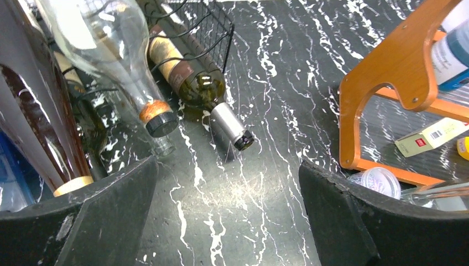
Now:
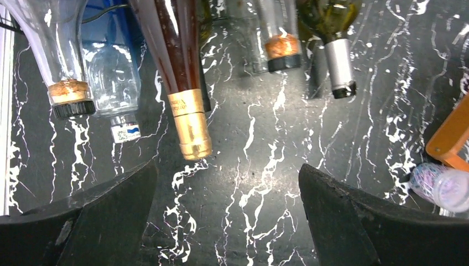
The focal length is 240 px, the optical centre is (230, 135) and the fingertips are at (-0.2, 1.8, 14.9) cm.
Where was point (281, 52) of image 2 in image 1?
[153, 115]
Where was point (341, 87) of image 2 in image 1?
[238, 138]
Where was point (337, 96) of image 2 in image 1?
[240, 147]
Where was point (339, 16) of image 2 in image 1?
[210, 89]
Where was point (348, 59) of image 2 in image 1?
[237, 118]
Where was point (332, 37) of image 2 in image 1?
[212, 104]
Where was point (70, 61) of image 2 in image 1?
out of view
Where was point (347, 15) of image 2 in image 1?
[217, 87]
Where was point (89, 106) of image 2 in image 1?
out of view
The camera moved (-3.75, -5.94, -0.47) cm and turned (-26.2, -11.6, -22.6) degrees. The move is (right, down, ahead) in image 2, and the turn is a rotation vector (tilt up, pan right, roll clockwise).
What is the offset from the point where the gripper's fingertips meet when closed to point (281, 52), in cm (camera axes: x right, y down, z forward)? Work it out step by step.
In image 1: (153, 115)
Lens distortion: small
Corrected for the turn = (153, 115) rotated by (26.2, 11.6, 22.6) degrees = (234, -27)
Shift in y = -27 - 52 = -79 px
Pixels from centre = -27 - 135 = -162 px
Depth = (focal length · move down - pixels from centre · move ahead) / shift = (240 · (-5.94) - (-162) · (-0.47)) / (-79) = (-1425.6 - 76.14) / (-79) = -1501.74 / (-79) = 19.0 cm
Right of the camera = (x - centre x) · depth / focal length = (281 - 230) · 19.0 / 240 = 4.0 cm
Down from the camera = (y - centre y) · depth / focal length = (52 - 135) · 19.0 / 240 = -6.6 cm
Offset = (right, down, depth) - fingertips = (4.0, -6.6, 19.0) - (-0.2, 1.8, 14.9) = (4.2, -8.4, 4.1) cm
Between the fingers? no
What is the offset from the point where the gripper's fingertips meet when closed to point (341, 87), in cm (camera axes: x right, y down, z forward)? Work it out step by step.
In image 1: (238, 138)
Lens distortion: small
Corrected for the turn = (238, 138) rotated by (26.2, 11.6, 22.6) degrees = (312, 36)
Shift in y = 36 - 87 = -51 px
Pixels from centre = 36 - 135 = -99 px
Depth = (focal length · move down - pixels from centre · move ahead) / shift = (240 · (-5.94) - (-99) · (-0.47)) / (-51) = (-1425.6 - 46.53) / (-51) = -1472.13 / (-51) = 28.9 cm
Right of the camera ≈ 13.6 cm
Down from the camera ≈ -5.8 cm
Offset = (right, down, depth) - fingertips = (13.6, -5.8, 28.9) - (-0.2, 1.8, 14.9) = (13.8, -7.6, 14.0) cm
Between the fingers? no
